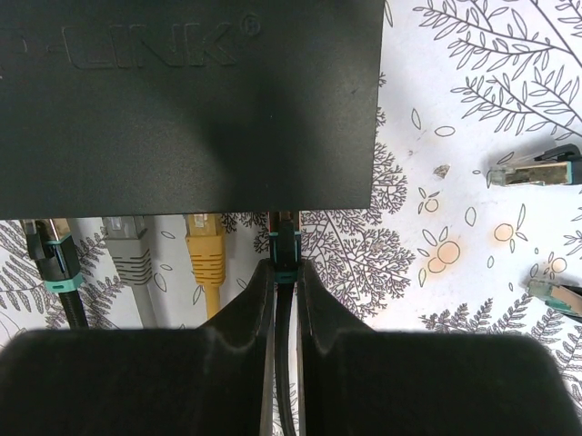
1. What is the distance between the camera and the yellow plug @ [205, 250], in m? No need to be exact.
The depth is 0.13 metres.
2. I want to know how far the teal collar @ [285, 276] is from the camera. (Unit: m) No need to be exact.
Maybe 0.13 metres.
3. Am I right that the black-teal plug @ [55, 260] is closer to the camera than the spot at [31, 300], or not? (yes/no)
Yes.
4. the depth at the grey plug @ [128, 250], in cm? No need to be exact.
Maybe 13 centimetres.
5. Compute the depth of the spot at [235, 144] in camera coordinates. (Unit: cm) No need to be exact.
It's roughly 11 centimetres from the lens.
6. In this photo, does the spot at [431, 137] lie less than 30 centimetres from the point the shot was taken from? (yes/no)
Yes.
